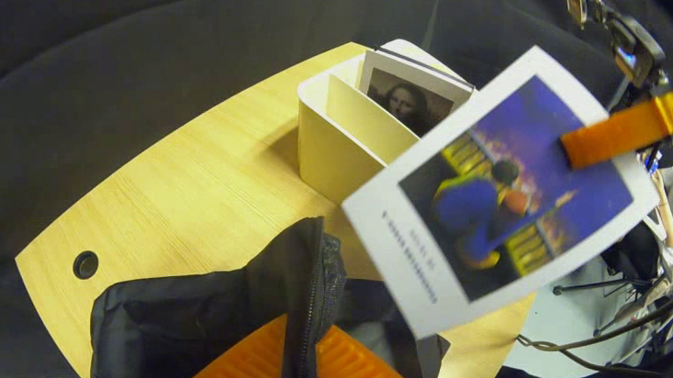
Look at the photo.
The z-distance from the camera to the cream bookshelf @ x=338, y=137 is 37 centimetres.
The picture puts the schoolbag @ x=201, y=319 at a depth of 29 centimetres.
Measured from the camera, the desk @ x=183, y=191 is 46 centimetres away.
